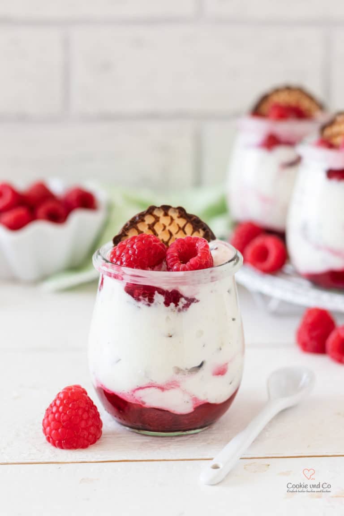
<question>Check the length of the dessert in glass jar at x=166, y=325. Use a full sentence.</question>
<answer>The estimated length of the dessert in glass jar at x=166, y=325 is 9.8 centimetres.</answer>
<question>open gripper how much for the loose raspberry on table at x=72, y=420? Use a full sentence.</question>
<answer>A gripper closing on the loose raspberry on table at x=72, y=420 needs an opening of about 2.5 centimetres.</answer>
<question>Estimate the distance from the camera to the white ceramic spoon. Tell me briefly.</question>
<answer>The white ceramic spoon sits 51.9 centimetres from the camera.</answer>
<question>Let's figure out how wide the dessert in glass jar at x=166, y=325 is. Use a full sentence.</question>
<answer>For the dessert in glass jar at x=166, y=325, the width is 6.4 centimetres.</answer>
